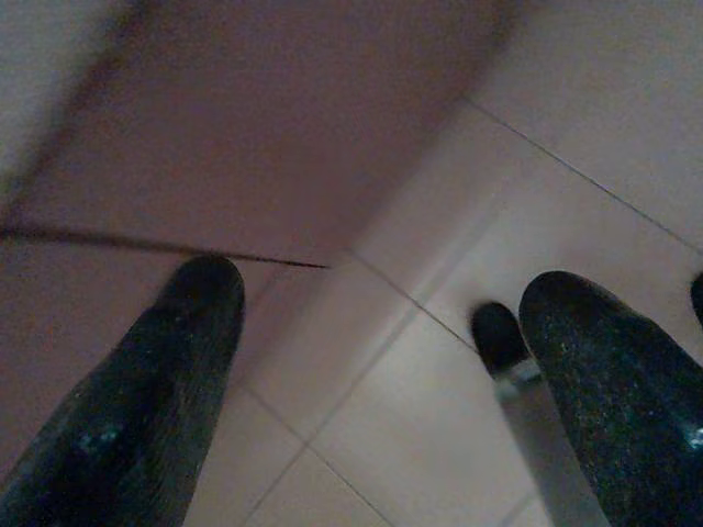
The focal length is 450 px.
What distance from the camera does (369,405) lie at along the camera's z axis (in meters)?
0.67

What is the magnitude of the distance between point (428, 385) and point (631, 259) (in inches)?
12.91

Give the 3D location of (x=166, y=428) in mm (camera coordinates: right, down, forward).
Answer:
(-27, 23, 62)

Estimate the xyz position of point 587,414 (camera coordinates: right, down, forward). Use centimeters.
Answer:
(4.1, 2.7, 7.8)

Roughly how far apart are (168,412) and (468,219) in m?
0.62

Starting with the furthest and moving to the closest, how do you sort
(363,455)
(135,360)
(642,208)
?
(363,455)
(642,208)
(135,360)

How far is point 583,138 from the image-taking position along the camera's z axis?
610 mm

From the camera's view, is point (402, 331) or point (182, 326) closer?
point (182, 326)

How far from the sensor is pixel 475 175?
0.64 metres

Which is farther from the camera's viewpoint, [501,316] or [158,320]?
[501,316]

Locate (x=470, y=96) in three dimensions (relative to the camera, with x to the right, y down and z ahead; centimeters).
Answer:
(16.6, -24.3, 63.9)

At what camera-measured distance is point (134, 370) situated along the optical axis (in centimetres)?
6.2

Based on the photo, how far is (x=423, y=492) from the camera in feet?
2.11

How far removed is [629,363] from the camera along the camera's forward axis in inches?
2.63

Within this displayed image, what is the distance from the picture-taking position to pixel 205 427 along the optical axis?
80 millimetres

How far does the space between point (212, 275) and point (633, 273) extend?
2.114 ft

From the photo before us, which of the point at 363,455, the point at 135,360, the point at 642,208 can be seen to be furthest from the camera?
the point at 363,455

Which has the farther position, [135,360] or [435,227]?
[435,227]

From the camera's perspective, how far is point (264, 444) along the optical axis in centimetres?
70.5

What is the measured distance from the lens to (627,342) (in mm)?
70

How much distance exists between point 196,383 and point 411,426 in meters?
0.63

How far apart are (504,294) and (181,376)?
0.61 meters

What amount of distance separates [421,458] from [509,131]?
0.49 meters
